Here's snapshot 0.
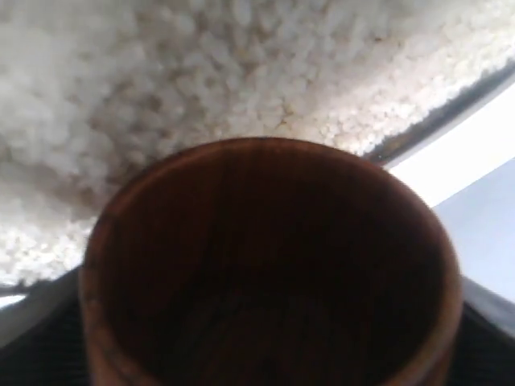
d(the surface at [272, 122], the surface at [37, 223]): 69 mm
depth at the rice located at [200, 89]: 91 mm
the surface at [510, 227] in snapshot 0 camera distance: 498 mm
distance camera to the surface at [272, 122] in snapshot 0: 114 mm
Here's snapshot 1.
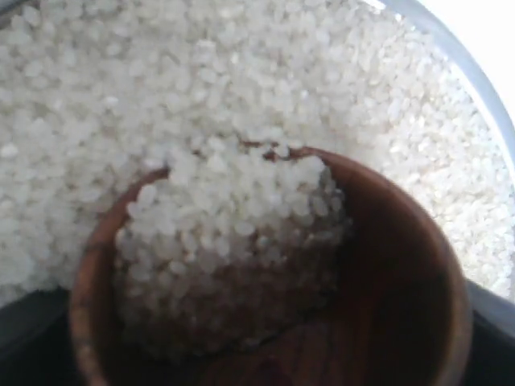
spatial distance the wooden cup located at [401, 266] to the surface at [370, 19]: 77 mm
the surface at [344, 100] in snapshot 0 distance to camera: 117 mm
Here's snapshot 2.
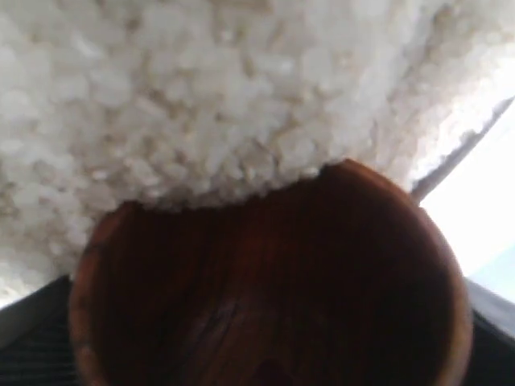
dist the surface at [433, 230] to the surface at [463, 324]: 19 mm
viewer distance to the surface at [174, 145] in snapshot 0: 103 mm
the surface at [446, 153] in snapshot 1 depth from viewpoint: 139 mm
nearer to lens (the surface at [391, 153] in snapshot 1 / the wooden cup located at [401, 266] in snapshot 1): The wooden cup located at [401, 266] in snapshot 1
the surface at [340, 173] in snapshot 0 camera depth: 94 mm
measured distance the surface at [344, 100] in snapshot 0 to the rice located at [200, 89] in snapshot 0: 46 mm
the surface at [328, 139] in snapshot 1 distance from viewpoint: 125 mm
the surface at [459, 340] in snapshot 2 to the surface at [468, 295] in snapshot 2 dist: 10 mm
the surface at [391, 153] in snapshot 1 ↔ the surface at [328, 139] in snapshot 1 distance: 25 mm
